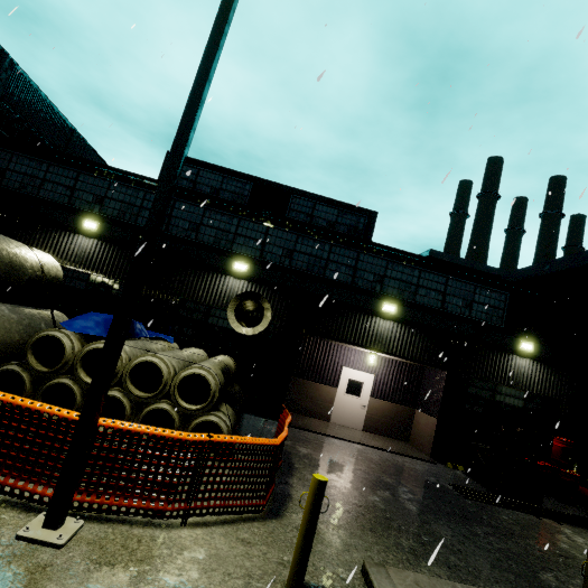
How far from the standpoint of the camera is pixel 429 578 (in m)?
5.20

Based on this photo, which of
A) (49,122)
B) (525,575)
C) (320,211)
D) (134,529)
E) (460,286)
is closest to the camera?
(134,529)

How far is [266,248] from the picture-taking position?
14.6 meters

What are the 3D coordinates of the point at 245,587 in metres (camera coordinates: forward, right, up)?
(4.23, -0.56, -3.46)

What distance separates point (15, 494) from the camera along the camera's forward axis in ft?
15.0

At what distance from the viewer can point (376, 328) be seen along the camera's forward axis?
1436 centimetres

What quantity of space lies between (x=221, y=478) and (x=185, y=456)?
0.77 metres

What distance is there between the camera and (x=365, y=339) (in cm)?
1427

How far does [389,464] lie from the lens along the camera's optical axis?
38.2ft

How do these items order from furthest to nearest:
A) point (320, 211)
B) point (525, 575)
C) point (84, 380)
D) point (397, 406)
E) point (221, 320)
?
point (320, 211), point (397, 406), point (221, 320), point (84, 380), point (525, 575)

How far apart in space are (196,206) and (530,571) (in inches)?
566

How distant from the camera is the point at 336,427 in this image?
15037mm

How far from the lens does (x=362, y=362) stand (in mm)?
16144

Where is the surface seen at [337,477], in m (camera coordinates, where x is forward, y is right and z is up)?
(8.98, 1.10, -4.60)

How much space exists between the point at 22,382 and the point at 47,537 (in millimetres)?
6050

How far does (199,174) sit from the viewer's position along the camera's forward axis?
58.4 ft

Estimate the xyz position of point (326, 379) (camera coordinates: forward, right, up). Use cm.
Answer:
(1593, 146, -379)

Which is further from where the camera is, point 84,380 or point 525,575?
point 84,380

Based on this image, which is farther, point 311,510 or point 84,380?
point 84,380

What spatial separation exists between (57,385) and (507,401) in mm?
15656

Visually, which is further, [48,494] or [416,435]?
[416,435]

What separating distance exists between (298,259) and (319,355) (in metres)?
4.51

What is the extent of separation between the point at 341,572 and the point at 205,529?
2011mm
